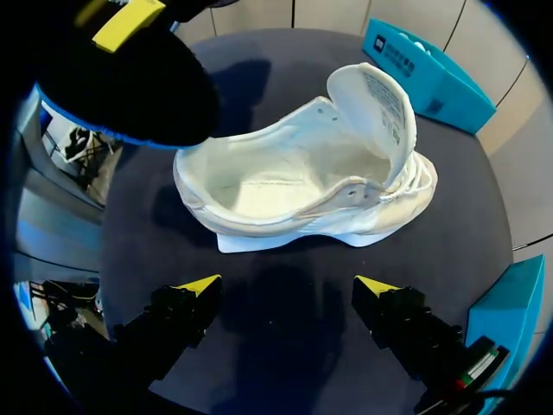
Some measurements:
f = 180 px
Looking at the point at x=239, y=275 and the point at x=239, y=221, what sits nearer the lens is the point at x=239, y=221.
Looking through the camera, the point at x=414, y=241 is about 202 mm away.
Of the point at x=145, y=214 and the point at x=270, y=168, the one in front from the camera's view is the point at x=270, y=168.
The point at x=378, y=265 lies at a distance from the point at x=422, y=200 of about 93 mm.
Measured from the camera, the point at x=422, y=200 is 160 mm away.
